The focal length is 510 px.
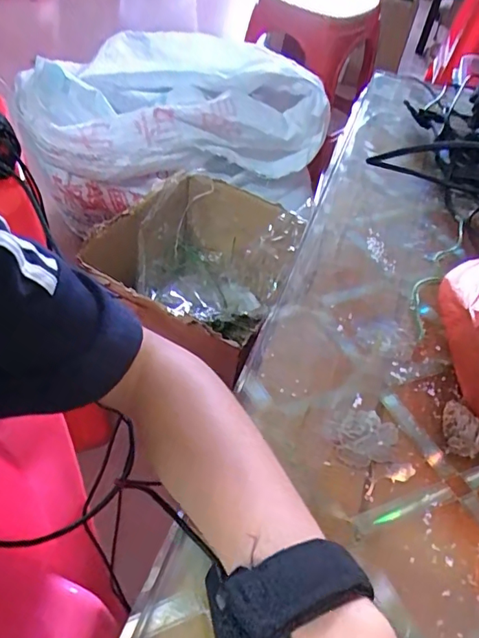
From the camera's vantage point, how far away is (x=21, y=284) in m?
0.243

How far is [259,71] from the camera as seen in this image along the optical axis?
3.571ft

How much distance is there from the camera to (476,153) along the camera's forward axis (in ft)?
1.753

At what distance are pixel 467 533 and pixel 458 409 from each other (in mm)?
75

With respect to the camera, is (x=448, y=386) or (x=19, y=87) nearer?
(x=448, y=386)

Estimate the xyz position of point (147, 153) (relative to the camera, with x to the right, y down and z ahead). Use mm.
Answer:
(-178, -322, 993)

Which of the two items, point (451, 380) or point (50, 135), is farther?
point (50, 135)

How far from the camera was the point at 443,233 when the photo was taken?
0.482 m

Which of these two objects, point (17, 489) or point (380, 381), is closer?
point (380, 381)

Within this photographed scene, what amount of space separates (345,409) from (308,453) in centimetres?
4.4

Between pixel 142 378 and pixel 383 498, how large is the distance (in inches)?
6.27

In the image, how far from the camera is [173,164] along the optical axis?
103.0 centimetres

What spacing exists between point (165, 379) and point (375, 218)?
0.963 feet

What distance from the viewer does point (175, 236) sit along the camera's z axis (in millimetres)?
914

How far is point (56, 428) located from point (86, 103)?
0.847m

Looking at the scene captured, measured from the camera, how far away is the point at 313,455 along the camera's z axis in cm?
31.8

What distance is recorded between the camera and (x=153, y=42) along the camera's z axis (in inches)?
44.47

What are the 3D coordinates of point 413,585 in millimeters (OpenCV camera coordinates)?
(93, 143, 273)

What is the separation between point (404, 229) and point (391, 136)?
0.228 metres

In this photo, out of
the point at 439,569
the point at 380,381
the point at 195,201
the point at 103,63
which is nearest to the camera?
the point at 439,569

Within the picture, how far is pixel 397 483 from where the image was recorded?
1.023 ft

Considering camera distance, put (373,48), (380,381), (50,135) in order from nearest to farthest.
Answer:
(380,381)
(50,135)
(373,48)

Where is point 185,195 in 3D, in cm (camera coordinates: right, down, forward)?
(-9.5, -21.7, 89.8)
